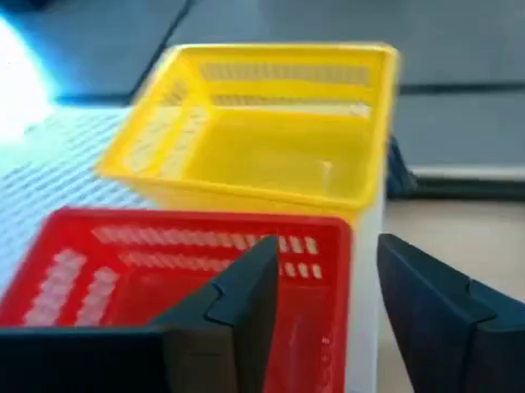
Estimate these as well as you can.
Query: Question for the scene: gripper goes 0.24 metres ahead in its facing direction — is the yellow basket at <252, 135> still beyond it? Yes or no?
Result: No.
Query: Is the yellow basket at <252, 135> left or right of the gripper, and by how much? Reply in plain English.
Result: The TCP must translate sideways to align with the yellow basket at <252, 135>, by 0.050 metres to the left.
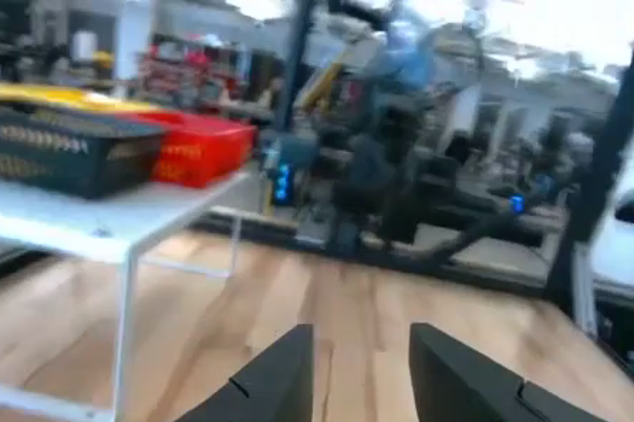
Query: Question for the scene: gripper goes 0.2 metres ahead in its facing direction — is the red basket at <208, 147> still beyond it? Yes or no?
Result: Yes.
Query: Is the red basket at <208, 147> left or right of the gripper, and by how much? Reply in plain English.
Result: The TCP must translate sideways to align with the red basket at <208, 147>, by 0.117 metres to the left.
